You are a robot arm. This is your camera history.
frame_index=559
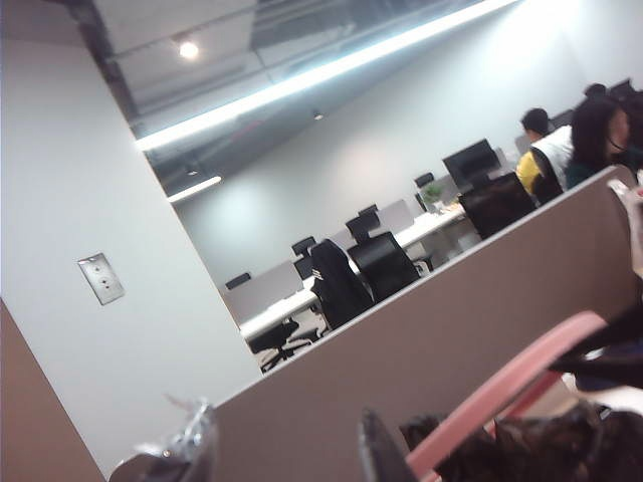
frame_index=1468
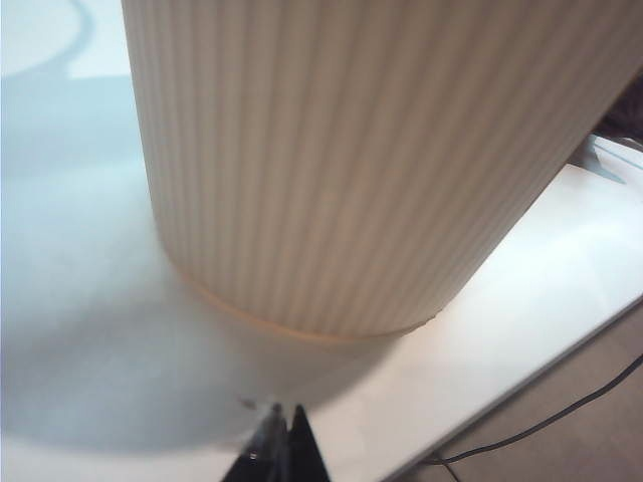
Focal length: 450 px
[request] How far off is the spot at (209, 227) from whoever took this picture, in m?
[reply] Around 0.18 m.
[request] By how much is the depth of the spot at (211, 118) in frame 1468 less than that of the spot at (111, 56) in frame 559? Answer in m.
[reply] 2.95 m.
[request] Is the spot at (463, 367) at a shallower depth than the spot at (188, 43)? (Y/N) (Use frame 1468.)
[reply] N.
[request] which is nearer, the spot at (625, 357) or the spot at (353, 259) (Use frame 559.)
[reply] The spot at (625, 357).
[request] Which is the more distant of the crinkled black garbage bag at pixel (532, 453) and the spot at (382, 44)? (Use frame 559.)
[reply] The spot at (382, 44).
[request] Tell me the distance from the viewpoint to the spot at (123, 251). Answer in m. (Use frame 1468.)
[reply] Around 0.23 m.
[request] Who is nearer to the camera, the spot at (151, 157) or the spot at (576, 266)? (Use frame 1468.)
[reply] The spot at (151, 157).
